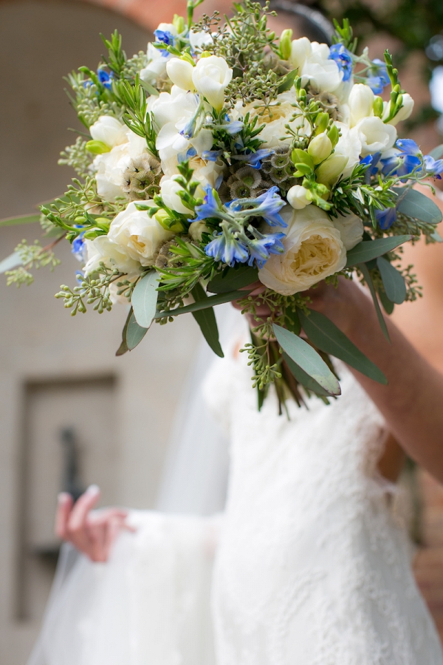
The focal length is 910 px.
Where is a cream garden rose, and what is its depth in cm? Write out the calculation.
Pixel: (304, 252)
Endpoints: (277, 292), (328, 216)
Size in pixels = sqrt((328 - 277)^2 + (292 - 216)^2) = 92 px
True size: about 7.8 cm
Distance from the camera = focal length * true size / size in pixels = 910 * 7.8 / 92 = 77.2 cm
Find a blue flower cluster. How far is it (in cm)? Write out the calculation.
Pixel: (235, 227)
Endpoints: (189, 220), (283, 233)
Size in pixels = sqrt((283 - 189)^2 + (233 - 220)^2) = 95 px
True size: about 7.8 cm
Distance from the camera = focal length * true size / size in pixels = 910 * 7.8 / 95 = 74.7 cm
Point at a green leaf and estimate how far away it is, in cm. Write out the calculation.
Pixel: (204, 304)
Endpoints: (154, 317), (249, 292)
Size in pixels = sqrt((249 - 154)^2 + (317 - 292)^2) = 98 px
True size: about 8.6 cm
Distance from the camera = focal length * true size / size in pixels = 910 * 8.6 / 98 = 79.9 cm
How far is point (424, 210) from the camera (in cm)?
83.0
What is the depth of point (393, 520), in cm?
111.4
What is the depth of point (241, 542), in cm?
112.8
